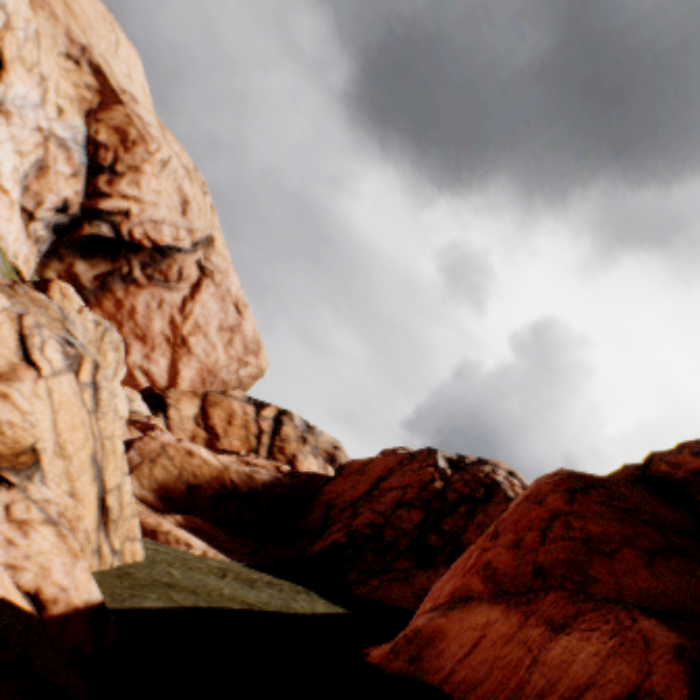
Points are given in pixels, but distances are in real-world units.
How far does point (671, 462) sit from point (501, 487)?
20.4m

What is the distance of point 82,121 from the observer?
5394cm

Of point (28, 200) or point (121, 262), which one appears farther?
point (121, 262)

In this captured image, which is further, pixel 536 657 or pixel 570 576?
pixel 570 576

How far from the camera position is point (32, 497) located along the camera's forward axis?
15.4 meters

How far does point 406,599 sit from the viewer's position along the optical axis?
27.3 meters

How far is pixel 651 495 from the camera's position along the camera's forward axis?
14211 mm

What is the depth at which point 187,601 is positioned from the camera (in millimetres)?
18218

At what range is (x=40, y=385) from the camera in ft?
55.9

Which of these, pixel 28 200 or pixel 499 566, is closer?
pixel 499 566

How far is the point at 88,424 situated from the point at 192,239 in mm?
44582

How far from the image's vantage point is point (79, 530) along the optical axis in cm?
1829

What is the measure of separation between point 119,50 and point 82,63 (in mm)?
7413

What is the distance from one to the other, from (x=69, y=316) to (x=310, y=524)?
1763 cm

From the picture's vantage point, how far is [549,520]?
1343 cm

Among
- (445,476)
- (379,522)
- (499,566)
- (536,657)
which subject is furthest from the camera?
(445,476)

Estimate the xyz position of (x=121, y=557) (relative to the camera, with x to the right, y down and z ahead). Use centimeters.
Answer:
(-682, 642, 2050)

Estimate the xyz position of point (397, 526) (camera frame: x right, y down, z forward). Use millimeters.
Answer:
(2388, 8589, 31071)

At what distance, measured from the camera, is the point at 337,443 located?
7425cm

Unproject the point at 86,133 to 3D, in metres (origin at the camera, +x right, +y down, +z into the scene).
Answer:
(-19.18, -15.60, 54.15)

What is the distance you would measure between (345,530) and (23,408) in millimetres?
18431

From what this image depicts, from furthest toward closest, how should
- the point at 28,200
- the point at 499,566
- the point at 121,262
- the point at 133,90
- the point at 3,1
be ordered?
the point at 133,90
the point at 121,262
the point at 28,200
the point at 3,1
the point at 499,566

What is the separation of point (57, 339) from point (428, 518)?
19.3 m
